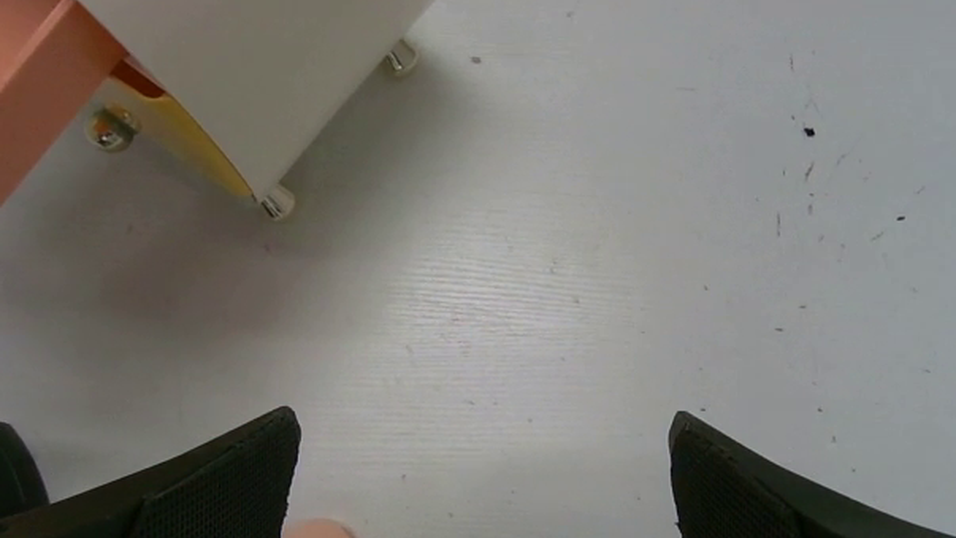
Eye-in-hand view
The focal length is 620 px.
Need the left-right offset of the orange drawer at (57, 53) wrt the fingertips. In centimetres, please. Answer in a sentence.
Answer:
The arm's lateral step to align the jaws with the orange drawer at (57, 53) is 14.3cm to the left.
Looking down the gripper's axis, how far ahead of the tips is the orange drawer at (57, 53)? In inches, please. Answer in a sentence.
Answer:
In the pointing direction, the distance still to close between the jaws and the orange drawer at (57, 53) is 4.9in.
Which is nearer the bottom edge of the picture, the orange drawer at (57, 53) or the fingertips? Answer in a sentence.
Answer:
The fingertips are closer to the bottom edge than the orange drawer at (57, 53).
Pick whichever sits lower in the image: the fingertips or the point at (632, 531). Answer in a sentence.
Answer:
The point at (632, 531) is lower in the image.
